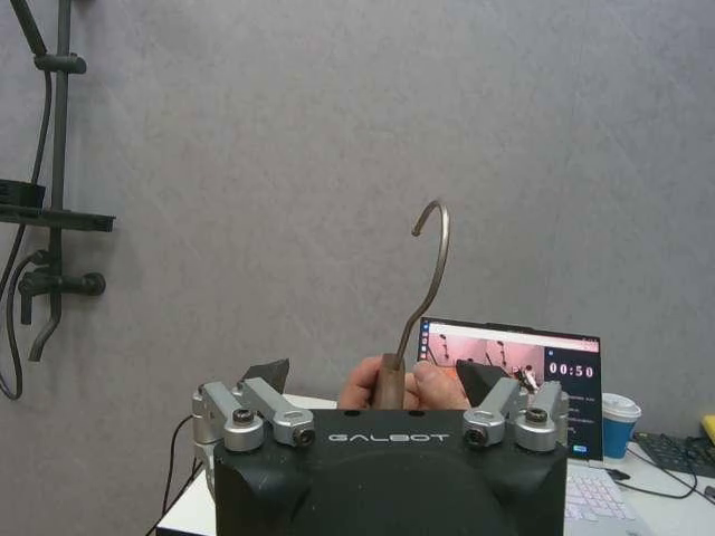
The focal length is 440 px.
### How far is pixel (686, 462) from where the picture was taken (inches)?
Pixel (686, 462) sits about 35.6 in away.

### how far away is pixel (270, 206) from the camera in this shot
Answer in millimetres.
Maybe 1077 mm.

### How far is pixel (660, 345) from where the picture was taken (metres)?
Around 1.006 m.

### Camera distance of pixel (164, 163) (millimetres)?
I'd say 1098 mm.

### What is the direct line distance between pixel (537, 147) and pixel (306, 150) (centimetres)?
Around 53.7 cm.

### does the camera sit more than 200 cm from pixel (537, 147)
No.

